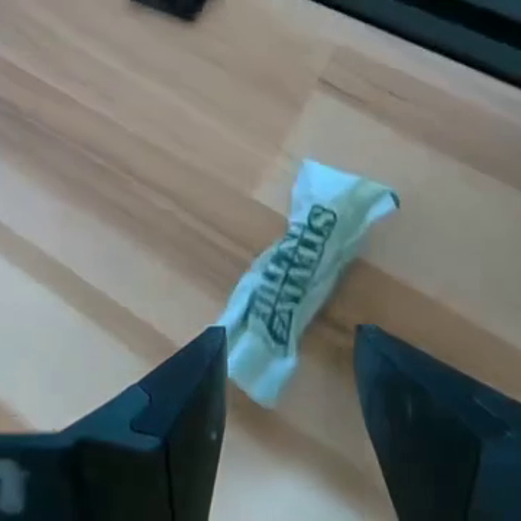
Should you shift left or right to be lined up with the pale green Truvia sachet located at 340,201? right
How far is it, along the gripper's heading, from the fingertips to the pale green Truvia sachet located at 340,201, in cm? Roughly is fine. Number only. 1
How far do you have to raise or lower the gripper, in its own frame, to point straight at the pale green Truvia sachet located at 340,201, in cm? Roughly is fine. up: 3
